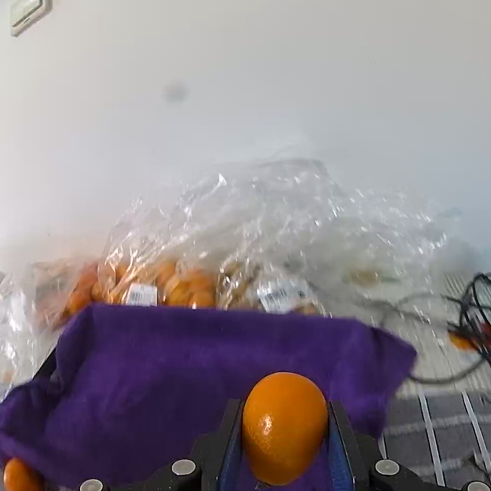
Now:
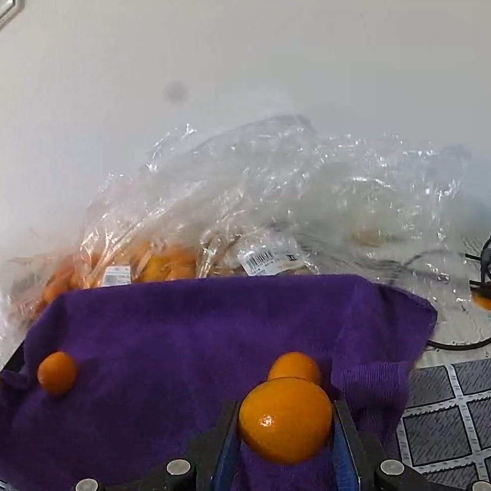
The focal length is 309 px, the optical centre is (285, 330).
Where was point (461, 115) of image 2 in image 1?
[461, 169]
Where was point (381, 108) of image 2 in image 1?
[389, 160]
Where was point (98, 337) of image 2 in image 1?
[127, 350]
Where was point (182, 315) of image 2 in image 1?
[206, 339]
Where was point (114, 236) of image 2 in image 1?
[138, 255]
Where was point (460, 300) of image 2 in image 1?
[438, 340]
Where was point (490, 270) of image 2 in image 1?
[468, 312]
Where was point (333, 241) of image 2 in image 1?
[337, 283]
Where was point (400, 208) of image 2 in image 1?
[396, 256]
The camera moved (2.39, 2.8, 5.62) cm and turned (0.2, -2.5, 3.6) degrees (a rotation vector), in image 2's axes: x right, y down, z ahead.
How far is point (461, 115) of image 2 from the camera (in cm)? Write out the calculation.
Match in image 1: (461, 169)
Lens distortion: too large to triangulate
Estimated depth ≈ 25.2 cm
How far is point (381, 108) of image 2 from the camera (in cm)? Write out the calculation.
Match in image 1: (389, 160)
Lens distortion: too large to triangulate
Estimated depth ≈ 26.5 cm
